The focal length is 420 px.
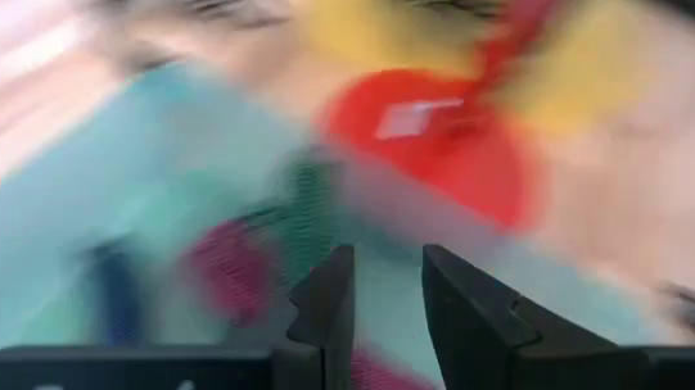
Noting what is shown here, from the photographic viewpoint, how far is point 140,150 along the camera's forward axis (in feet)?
0.81

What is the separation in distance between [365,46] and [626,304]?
0.872 feet

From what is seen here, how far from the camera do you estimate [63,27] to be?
282 mm

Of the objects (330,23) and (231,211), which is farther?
(330,23)

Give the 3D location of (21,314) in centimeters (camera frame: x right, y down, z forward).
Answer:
(-14.8, 5.5, 18.9)

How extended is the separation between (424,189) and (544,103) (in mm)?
173

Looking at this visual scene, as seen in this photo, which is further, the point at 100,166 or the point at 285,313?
the point at 100,166

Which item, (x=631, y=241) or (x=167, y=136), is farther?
(x=631, y=241)

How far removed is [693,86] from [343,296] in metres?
0.52

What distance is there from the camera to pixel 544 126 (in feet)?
1.10

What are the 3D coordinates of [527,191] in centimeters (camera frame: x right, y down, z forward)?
(11.6, -0.2, 26.5)

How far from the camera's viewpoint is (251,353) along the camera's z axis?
35 millimetres

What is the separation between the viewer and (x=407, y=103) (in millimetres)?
280

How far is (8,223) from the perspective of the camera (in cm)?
20.9

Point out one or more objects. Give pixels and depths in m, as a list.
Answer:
- teal tray [95, 217]: 0.220 m

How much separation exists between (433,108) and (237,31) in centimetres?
16.2

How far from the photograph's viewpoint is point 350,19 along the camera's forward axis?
0.33m

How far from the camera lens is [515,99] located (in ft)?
1.11
